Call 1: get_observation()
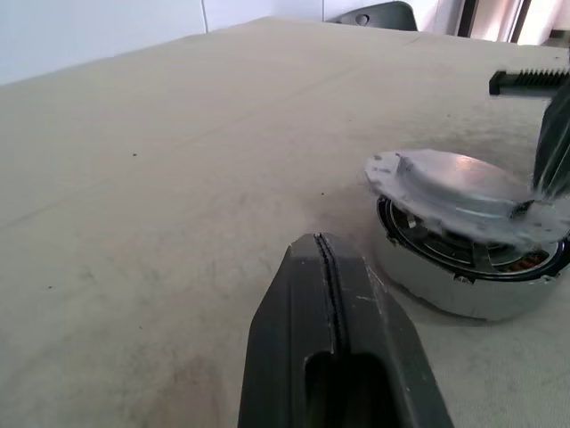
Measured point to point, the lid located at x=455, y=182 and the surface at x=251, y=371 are 5.0 inches apart.
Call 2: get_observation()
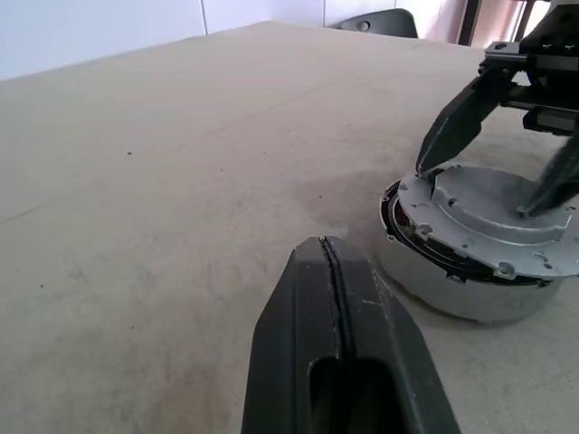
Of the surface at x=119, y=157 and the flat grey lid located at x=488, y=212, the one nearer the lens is the flat grey lid located at x=488, y=212.
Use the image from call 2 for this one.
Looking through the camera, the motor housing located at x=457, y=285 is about 6.1 inches away.
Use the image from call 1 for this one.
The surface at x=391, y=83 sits 16.4 inches from the camera.
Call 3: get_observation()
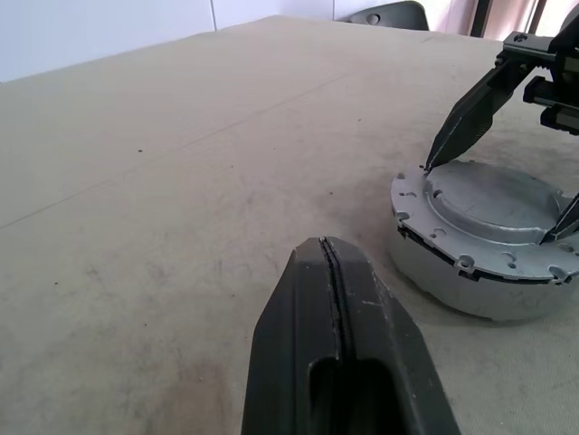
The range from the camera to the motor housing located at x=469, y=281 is 5.8 inches.
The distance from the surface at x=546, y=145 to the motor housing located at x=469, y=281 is 8.5 inches.
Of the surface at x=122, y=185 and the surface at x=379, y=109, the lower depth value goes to the surface at x=122, y=185.
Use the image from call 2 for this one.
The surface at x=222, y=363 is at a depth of 6.1 inches.
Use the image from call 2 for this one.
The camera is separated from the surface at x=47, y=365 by 6.1 inches.
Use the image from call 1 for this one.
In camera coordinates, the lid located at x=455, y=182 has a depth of 5.8 inches.
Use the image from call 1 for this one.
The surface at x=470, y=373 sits 5.6 inches from the camera.
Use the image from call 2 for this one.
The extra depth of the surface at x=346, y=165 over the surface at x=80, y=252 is 2.8 inches.
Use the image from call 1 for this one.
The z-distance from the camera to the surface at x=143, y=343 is 6.4 inches.
